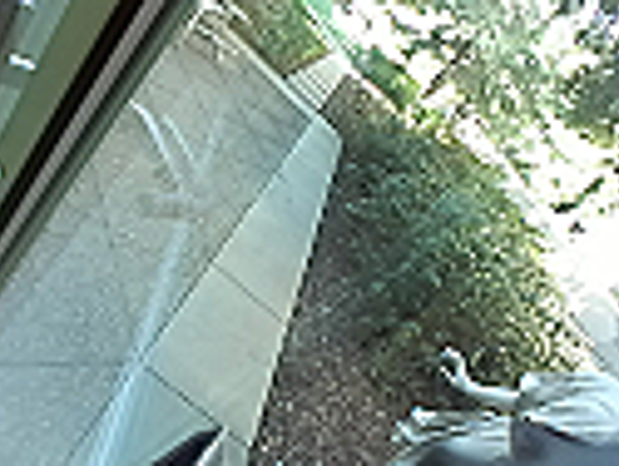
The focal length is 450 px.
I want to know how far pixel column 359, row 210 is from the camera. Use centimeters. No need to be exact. Estimated at 47 centimeters.
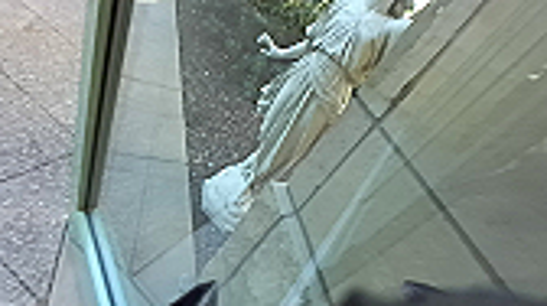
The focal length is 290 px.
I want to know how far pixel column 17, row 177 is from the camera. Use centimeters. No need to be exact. Estimated at 123 centimeters.
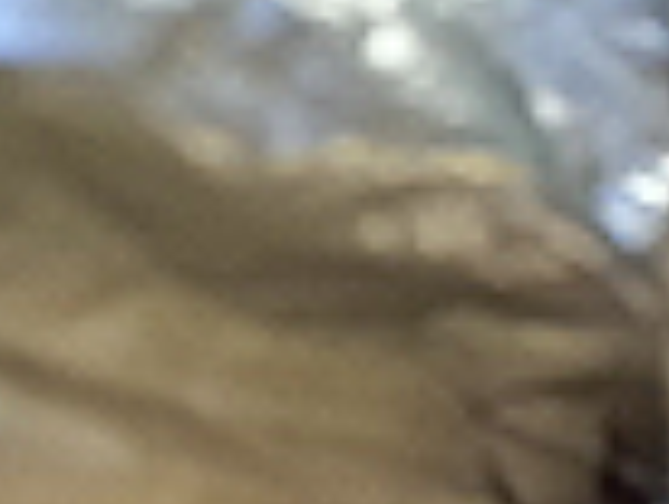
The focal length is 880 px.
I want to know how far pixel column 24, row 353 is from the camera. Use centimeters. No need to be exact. Estimated at 7 centimeters.
